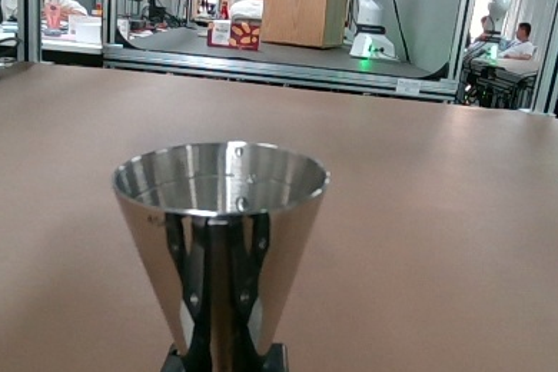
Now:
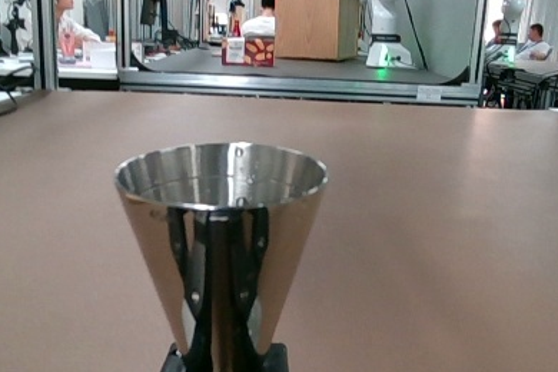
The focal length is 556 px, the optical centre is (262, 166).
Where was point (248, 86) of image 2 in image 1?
[232, 69]
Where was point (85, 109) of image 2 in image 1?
[66, 84]
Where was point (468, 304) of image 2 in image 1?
[402, 284]
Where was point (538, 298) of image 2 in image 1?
[466, 282]
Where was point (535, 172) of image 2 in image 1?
[491, 169]
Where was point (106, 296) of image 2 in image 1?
[75, 261]
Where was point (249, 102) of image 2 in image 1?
[233, 86]
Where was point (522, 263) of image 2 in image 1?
[459, 251]
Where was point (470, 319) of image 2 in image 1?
[401, 297]
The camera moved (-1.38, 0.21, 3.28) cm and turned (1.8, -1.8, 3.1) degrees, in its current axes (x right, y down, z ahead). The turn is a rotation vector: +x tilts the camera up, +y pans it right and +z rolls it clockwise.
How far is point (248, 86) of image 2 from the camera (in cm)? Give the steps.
Match in image 1: (232, 69)
Lens distortion: small
Corrected for the turn = (232, 69) rotated by (-1.8, 1.8, -3.1) degrees = (245, 88)
Shift in x = 245 − 248 = -3 px, too small to triangulate
Depth by eye ≈ 172.0 cm
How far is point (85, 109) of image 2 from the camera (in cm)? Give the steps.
Match in image 1: (66, 84)
Lens distortion: small
Corrected for the turn = (66, 84) rotated by (-1.8, 1.8, -3.1) degrees = (83, 113)
Shift in y = 113 − 109 = 4 px, too small to triangulate
Depth by eye ≈ 100.9 cm
